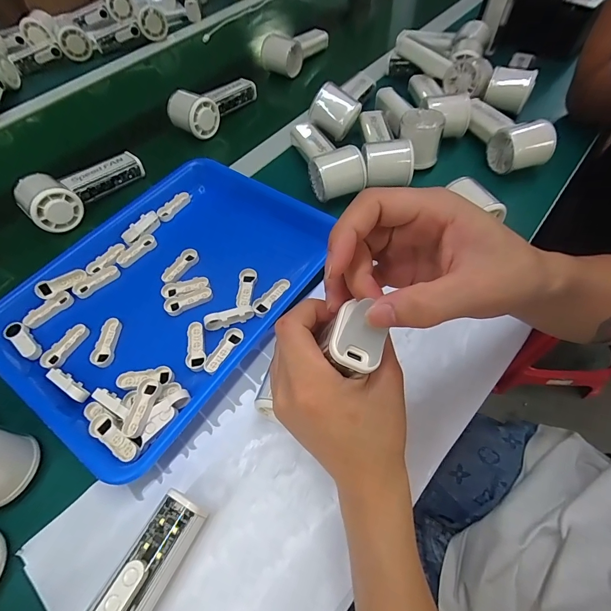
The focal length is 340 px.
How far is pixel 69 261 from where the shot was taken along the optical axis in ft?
1.254

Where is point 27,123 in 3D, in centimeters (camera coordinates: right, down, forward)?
(-54.2, -35.6, 67.1)

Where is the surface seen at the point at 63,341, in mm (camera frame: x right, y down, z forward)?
(-243, 36, 344)

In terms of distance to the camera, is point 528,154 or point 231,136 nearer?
point 528,154

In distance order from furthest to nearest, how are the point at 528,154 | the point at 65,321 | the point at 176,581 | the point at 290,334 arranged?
the point at 528,154, the point at 65,321, the point at 176,581, the point at 290,334

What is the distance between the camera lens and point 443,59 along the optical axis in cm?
52.2

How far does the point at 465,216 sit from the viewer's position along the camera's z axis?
175 millimetres

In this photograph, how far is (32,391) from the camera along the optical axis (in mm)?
309

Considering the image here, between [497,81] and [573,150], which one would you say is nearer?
[573,150]

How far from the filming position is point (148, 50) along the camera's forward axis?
2.333ft

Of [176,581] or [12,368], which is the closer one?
[176,581]

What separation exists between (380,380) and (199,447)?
0.605 feet

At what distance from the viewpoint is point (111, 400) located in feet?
0.999

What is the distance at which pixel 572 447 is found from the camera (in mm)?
391

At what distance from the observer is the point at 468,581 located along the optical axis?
32.4cm

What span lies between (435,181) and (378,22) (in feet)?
3.550

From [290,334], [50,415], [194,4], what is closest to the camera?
[290,334]

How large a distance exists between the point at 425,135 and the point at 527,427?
0.390m

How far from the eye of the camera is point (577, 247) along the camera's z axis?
560mm

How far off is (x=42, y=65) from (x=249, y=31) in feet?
1.555

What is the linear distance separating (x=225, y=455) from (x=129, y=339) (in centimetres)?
15.9

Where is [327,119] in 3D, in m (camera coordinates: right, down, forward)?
(0.031, -0.264, 0.487)

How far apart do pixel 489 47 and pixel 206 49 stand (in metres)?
0.558
